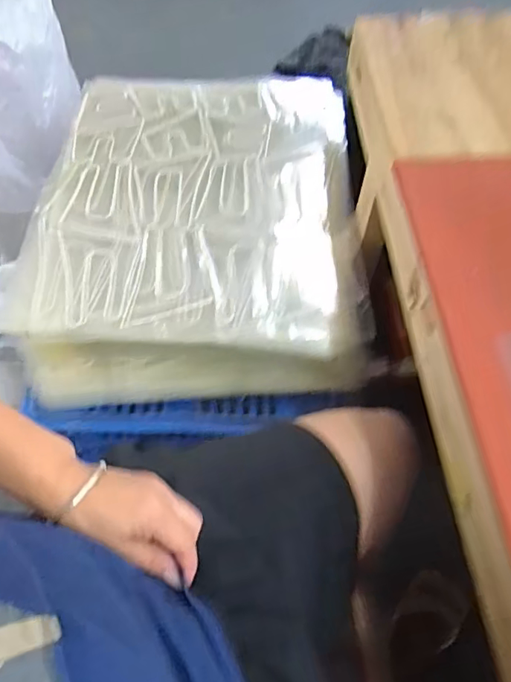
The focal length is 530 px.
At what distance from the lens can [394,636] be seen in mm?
916

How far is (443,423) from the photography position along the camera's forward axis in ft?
1.561

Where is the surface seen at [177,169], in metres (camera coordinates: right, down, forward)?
(-0.123, -0.265, 0.826)

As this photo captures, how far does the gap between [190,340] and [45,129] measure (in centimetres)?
67.6

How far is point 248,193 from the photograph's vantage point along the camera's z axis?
0.788m

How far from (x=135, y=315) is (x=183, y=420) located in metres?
0.162

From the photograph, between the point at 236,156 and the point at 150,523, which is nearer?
the point at 150,523

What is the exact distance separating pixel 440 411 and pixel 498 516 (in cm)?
10.3

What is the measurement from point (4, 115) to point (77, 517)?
0.994m

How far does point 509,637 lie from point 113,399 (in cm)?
51.6

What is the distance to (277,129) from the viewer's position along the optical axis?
0.879 meters

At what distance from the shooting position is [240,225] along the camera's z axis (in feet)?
2.474

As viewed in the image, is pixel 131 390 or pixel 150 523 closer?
pixel 150 523

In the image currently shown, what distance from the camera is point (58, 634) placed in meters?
0.210

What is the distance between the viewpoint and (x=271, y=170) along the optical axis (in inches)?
32.43

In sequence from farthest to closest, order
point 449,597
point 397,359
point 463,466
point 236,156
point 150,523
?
point 397,359, point 449,597, point 236,156, point 463,466, point 150,523

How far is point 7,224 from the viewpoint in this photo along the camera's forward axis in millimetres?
1200

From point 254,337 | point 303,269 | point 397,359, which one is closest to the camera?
point 254,337

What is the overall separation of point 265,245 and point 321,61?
556 millimetres

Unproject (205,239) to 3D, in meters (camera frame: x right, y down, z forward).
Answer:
(-0.071, -0.140, 0.736)

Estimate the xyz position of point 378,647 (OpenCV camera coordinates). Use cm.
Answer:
(20.8, 52.4, 89.4)

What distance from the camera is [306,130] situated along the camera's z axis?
35.18 inches
